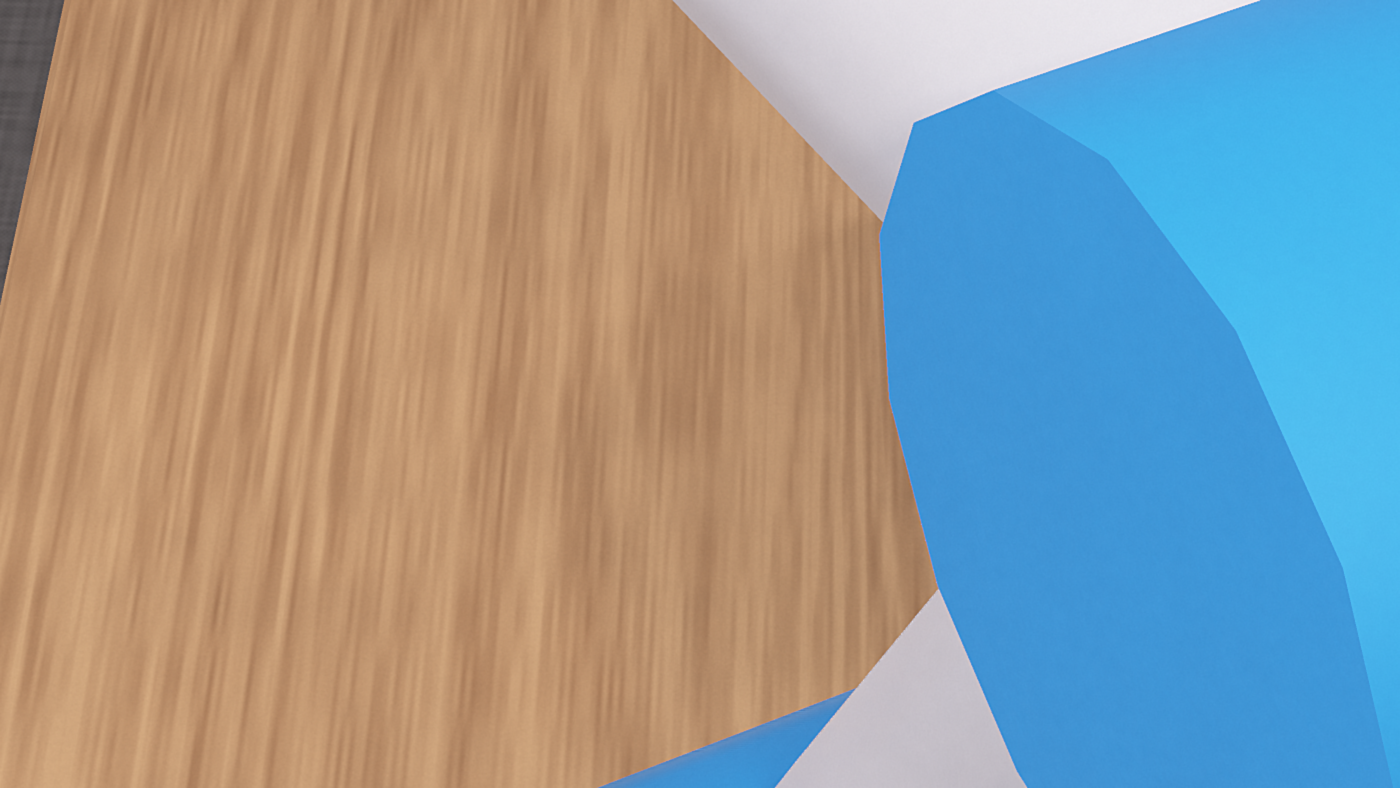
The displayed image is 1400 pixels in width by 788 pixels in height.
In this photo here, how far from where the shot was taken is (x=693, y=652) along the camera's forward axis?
0.662 m

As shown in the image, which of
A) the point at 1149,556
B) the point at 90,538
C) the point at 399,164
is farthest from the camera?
the point at 399,164

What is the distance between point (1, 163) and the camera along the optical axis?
5.541 feet

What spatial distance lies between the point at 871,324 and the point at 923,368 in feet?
1.496

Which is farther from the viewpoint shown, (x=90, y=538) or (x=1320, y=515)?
(x=90, y=538)

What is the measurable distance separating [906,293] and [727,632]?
411 millimetres

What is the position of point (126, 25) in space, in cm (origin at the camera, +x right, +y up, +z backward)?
(-12.1, 7.8, -76.6)

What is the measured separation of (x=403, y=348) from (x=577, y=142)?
0.215 feet

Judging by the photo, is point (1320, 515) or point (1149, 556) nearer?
point (1320, 515)

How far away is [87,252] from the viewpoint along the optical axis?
2.375 ft

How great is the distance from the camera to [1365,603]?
20.7 cm

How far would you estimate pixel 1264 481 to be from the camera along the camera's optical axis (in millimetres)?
212

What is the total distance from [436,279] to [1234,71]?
501 millimetres

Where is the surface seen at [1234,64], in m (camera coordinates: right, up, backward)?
(0.034, 0.021, -0.227)

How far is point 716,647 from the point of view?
0.662 m

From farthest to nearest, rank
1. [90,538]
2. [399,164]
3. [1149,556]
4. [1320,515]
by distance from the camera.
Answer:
[399,164] > [90,538] > [1149,556] > [1320,515]

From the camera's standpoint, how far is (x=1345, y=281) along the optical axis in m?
0.212

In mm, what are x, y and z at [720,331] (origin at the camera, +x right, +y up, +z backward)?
(4, 12, -712)

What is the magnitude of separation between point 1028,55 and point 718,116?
19.38 inches

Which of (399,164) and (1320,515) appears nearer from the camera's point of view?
(1320,515)

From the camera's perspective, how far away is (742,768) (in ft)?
1.395

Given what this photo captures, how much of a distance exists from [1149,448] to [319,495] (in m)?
0.469

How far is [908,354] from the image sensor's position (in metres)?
0.260
